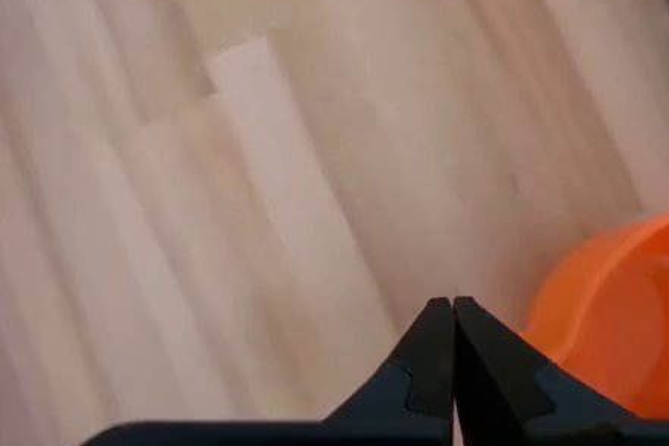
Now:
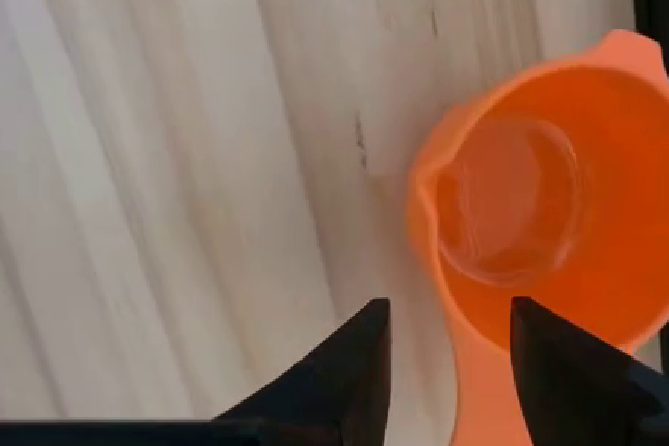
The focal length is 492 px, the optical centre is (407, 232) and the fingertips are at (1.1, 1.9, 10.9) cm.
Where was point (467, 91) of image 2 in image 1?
[564, 240]
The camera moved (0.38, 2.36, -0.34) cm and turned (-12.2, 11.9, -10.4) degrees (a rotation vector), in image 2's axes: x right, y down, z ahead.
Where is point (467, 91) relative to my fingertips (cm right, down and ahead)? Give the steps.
Match in image 1: (564, 240)
Lens distortion: small
Without the rotation = (564, 240) rotated by (12.2, -11.9, 10.4) degrees = (464, 155)
Disparity in y = 155 - 91 = 64 px
Pixels from centre = 155 - 232 = -77 px
Depth = (focal length * move down - pixels from centre * move ahead) / disparity = (492 * 2.36 - (-77) * (-0.34)) / 64 = (1161.12 - 26.18) / 64 = 1134.94 / 64 = 17.7 cm
Right of the camera = (x - centre x) * depth / focal length = (467 - 407) * 17.7 / 492 = 2.2 cm
Down from the camera = (y - centre y) * depth / focal length = (91 - 232) * 17.7 / 492 = -5.1 cm
Offset = (right, down, depth) - fingertips = (2.2, -5.1, 17.7) - (1.1, 1.9, 10.9) = (1.1, -7.0, 6.8) cm
Would the fingertips close on that exact spot? no
